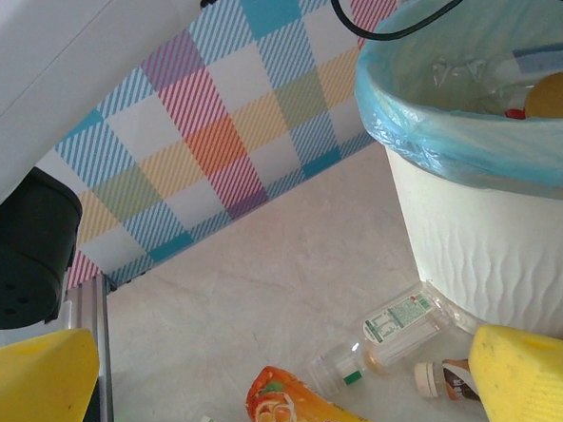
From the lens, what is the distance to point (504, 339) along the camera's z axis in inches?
3.21

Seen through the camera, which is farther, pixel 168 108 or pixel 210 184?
pixel 210 184

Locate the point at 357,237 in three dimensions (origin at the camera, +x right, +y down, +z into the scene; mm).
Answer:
(114, 39, 566)

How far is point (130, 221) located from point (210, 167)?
0.572 ft

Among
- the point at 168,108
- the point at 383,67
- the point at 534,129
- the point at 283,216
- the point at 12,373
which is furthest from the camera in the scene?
the point at 283,216

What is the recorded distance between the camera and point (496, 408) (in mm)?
85

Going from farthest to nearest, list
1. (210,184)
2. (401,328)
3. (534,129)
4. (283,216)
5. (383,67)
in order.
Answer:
(210,184) → (283,216) → (401,328) → (383,67) → (534,129)

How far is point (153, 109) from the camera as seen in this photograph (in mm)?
578

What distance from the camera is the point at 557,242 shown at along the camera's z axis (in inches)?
9.84

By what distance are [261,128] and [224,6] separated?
0.208m

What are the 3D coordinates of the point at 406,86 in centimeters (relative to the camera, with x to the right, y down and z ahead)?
(11.9, -11.9, 35.5)

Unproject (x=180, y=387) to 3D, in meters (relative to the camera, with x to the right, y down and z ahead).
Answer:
(-0.133, 0.231, 0.487)

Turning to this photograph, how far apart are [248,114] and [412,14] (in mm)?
351

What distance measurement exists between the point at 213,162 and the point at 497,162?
0.522m

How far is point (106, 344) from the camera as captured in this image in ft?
1.896

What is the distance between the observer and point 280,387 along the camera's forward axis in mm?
383

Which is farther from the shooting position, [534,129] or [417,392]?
[417,392]

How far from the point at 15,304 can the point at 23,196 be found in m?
0.068

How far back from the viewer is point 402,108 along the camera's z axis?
243 millimetres

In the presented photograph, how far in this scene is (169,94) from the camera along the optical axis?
57.5cm

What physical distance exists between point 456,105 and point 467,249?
141 mm

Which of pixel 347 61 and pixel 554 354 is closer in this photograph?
pixel 554 354

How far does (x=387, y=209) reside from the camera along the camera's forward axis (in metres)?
0.585
